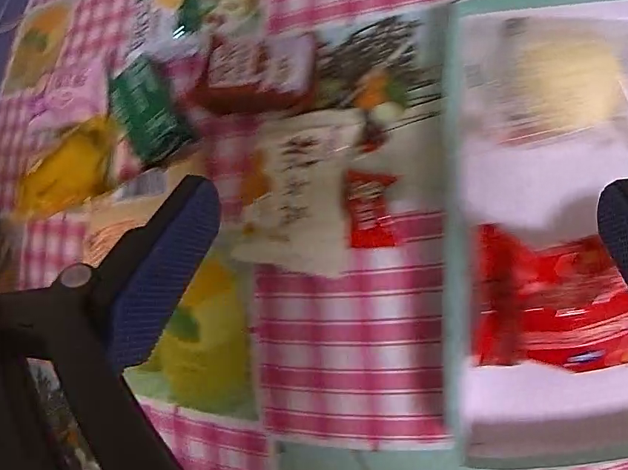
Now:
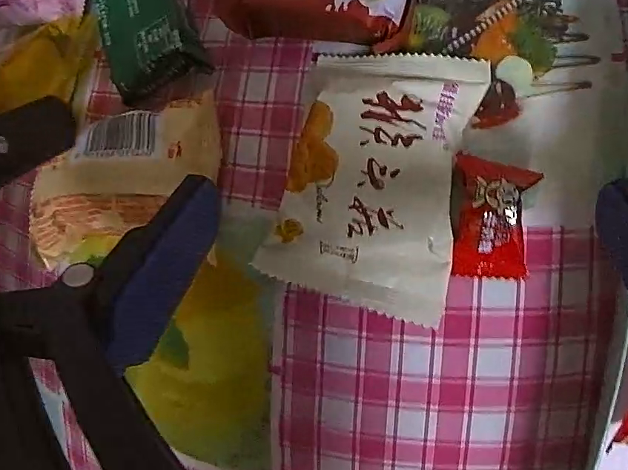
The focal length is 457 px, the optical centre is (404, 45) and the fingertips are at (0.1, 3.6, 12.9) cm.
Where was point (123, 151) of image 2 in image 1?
[145, 194]
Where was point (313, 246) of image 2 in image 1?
[264, 237]
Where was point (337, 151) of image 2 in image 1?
[271, 177]
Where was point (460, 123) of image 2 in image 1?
[344, 150]
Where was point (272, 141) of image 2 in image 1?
[239, 179]
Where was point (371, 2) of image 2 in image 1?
[281, 84]
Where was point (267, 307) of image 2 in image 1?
[244, 286]
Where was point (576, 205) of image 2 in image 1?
[432, 195]
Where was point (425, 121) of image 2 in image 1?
[321, 150]
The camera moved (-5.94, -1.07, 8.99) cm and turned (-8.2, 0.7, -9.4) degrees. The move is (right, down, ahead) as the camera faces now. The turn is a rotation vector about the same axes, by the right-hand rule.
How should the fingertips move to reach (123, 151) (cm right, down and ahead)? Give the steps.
In image 1: (145, 194)
Lens distortion: too large to triangulate
Depth: about 14.0 cm
Right of the camera: about -10.2 cm
Down from the camera: about 3.8 cm
From the fingertips = (right, down, depth) - fingertips = (-10.2, 3.8, 14.0) - (0.1, 3.6, 12.9) = (-10.3, 0.2, 1.1) cm
Between the fingers? no
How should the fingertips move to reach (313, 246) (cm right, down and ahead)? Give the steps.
In image 1: (264, 237)
Lens distortion: too large to triangulate
Depth: about 13.6 cm
Right of the camera: about -3.0 cm
Down from the camera: about 6.5 cm
From the fingertips = (right, down, depth) - fingertips = (-3.0, 6.5, 13.6) - (0.1, 3.6, 12.9) = (-3.1, 2.9, 0.7) cm
Between the fingers? no
